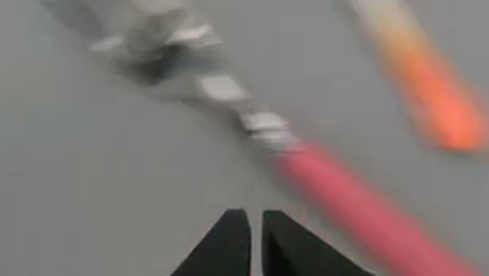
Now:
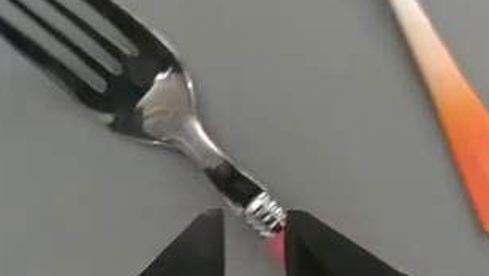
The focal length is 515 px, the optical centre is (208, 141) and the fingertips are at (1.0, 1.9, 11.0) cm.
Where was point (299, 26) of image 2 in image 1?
[283, 5]
